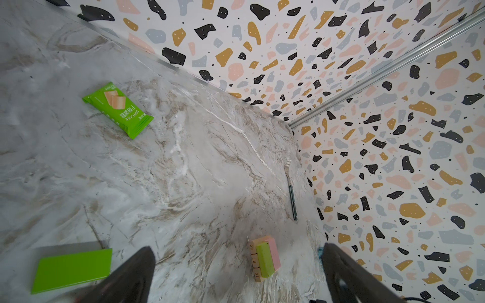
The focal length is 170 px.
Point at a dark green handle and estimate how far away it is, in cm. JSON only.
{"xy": [292, 195], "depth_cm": 61.3}
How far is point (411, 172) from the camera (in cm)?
62.8
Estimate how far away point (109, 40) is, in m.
0.318
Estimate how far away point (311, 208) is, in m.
0.717
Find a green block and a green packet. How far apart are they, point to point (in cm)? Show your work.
Green block: pixel (64, 270), depth ~ 17.7 cm
Green packet: pixel (108, 99), depth ~ 26.7 cm
Gap across the image ~ 19.8 cm
Depth gap = 26.7 - 17.7 = 9.0 cm
Distance = sqrt(gap across the image**2 + depth gap**2) = sqrt(19.8**2 + 9.0**2) = 21.7 cm
